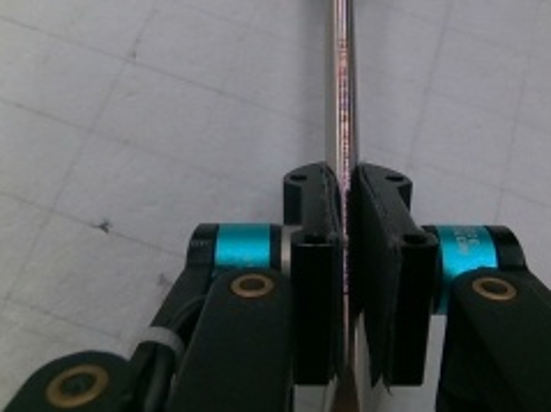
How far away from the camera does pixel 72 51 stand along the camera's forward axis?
120 millimetres

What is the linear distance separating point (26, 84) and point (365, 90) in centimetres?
8.1

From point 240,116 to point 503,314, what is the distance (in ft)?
0.249

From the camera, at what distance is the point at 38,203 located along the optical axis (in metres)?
0.112

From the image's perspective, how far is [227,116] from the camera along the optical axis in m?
0.119

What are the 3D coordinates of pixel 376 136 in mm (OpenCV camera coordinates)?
(25, -17, 121)

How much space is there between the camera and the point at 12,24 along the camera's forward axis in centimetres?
12.1

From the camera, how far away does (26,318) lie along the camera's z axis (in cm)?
10.6

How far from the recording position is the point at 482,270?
73 millimetres

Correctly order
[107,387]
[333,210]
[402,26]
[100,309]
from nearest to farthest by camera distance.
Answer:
[107,387] → [333,210] → [100,309] → [402,26]

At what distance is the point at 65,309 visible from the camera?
0.351ft

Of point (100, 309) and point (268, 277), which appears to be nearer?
point (268, 277)

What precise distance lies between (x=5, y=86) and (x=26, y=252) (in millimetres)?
40

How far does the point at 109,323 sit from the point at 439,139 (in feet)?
0.285

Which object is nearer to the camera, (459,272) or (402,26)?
(459,272)

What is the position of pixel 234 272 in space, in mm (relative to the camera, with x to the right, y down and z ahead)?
(-6, 9, 73)

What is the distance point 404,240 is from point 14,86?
9.7 centimetres

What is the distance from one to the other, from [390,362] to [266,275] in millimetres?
25

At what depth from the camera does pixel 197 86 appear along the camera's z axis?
0.120 metres

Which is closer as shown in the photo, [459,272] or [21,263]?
[459,272]

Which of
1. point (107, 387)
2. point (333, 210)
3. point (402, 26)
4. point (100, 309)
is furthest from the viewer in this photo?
point (402, 26)

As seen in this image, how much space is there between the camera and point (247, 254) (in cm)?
7.9

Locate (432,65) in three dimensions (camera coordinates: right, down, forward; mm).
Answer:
(41, -36, 126)
